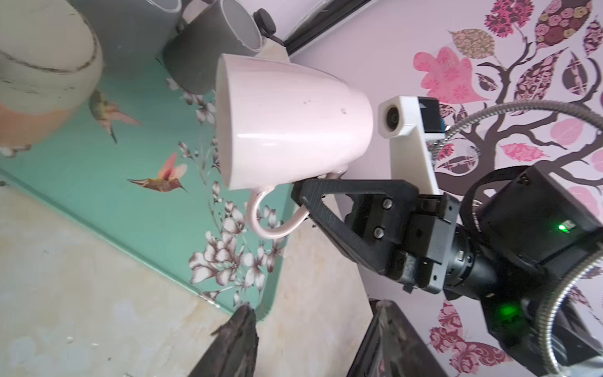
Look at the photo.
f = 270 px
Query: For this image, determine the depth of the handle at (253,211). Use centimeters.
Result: That's 18 cm.
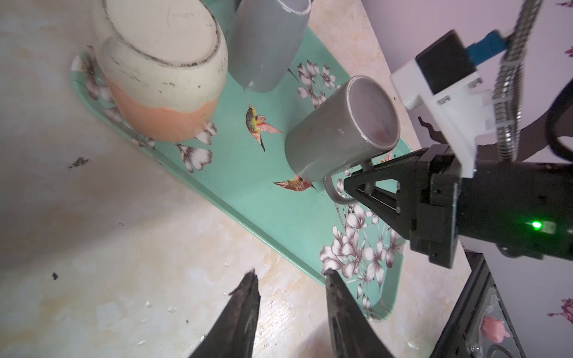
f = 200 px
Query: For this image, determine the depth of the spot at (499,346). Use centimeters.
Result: That's 39 cm.
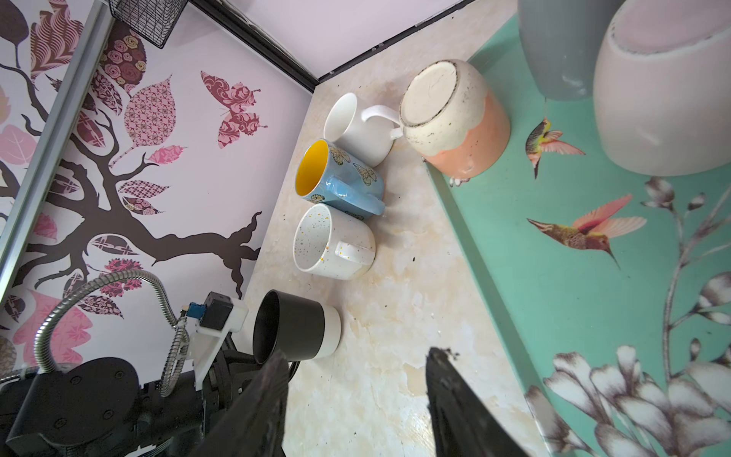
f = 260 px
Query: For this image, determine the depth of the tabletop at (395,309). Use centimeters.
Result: That's 33 cm.
